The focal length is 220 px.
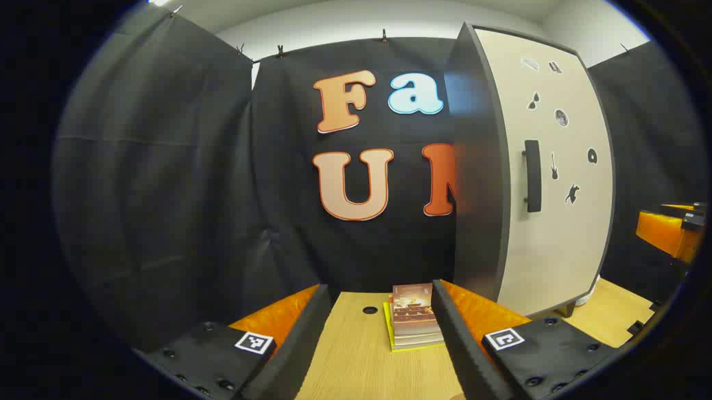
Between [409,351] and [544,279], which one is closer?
[544,279]

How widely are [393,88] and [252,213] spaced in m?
0.901

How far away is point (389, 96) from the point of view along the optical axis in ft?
2.896

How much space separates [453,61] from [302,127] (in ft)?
2.322

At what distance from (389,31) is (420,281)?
1.502 meters

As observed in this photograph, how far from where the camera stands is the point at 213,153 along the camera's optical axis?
71.1 centimetres

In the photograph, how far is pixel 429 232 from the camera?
87.3 centimetres

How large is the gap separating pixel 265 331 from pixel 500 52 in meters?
0.624

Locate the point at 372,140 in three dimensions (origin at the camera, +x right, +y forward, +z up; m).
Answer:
(0.069, 0.895, 0.285)

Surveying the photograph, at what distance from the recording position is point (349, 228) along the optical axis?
94.3 centimetres

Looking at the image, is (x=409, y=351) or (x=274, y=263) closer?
(x=409, y=351)

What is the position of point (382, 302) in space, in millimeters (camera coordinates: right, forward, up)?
(100, 824, -490)

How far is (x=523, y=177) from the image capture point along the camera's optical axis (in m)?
0.329

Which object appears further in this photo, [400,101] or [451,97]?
[400,101]

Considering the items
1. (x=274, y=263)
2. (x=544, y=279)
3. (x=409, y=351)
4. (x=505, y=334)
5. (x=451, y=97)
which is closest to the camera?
(x=505, y=334)

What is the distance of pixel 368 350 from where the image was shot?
1.704 feet

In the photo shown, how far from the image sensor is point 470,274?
539 mm

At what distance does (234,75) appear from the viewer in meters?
0.773

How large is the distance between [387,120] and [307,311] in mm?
919

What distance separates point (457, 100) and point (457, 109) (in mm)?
35

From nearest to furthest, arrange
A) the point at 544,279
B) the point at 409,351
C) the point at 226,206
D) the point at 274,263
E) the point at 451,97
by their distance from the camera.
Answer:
the point at 544,279, the point at 409,351, the point at 451,97, the point at 226,206, the point at 274,263

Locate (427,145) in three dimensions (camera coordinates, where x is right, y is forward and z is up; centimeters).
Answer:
(29.2, 83.8, 25.3)

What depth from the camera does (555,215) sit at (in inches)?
12.68
